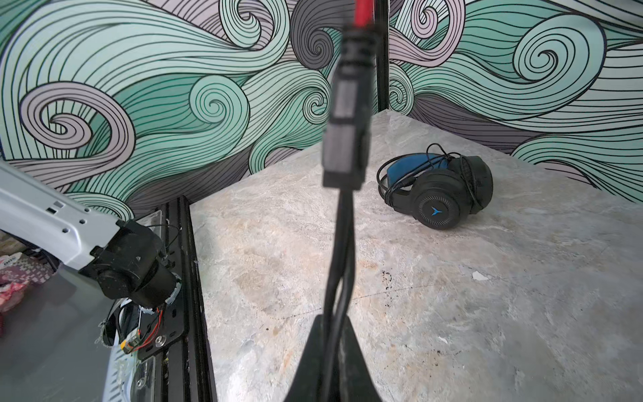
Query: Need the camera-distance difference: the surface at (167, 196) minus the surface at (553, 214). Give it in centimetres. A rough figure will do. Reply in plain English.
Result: Around 24 cm deeper.
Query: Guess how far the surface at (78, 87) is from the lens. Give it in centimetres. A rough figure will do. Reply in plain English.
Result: That's 46 cm.
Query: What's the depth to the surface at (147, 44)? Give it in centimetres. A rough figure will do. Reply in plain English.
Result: 48 cm, roughly.
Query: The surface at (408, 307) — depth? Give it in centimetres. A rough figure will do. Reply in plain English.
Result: Approximately 34 cm.
